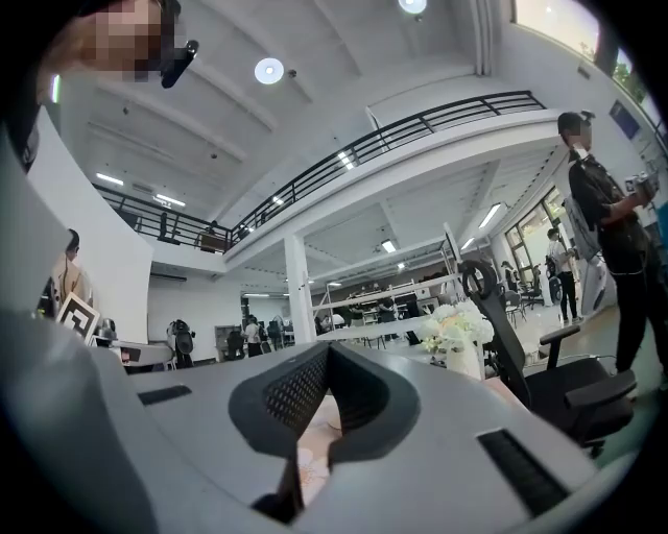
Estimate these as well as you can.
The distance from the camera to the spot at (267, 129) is 3694 millimeters.
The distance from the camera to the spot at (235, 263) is 3405 millimeters.
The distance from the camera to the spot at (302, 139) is 3227 millimeters.
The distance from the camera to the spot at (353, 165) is 2536 millimeters.
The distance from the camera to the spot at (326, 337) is 2093 millimeters.
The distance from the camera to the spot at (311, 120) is 3166 millimeters.
